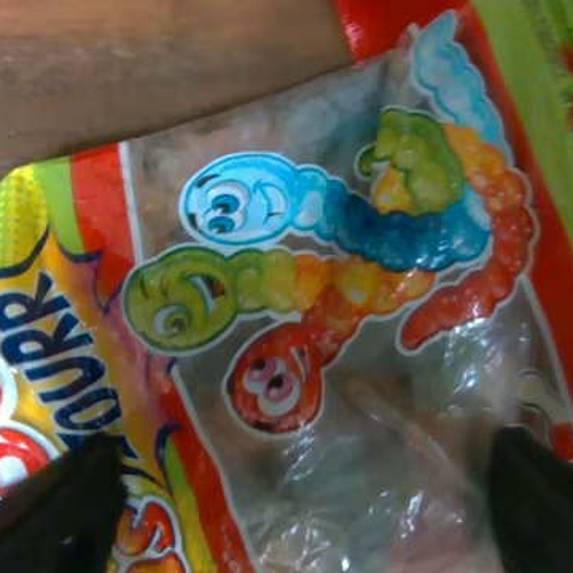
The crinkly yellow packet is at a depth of 9.2 cm.
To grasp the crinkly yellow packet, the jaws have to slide right.
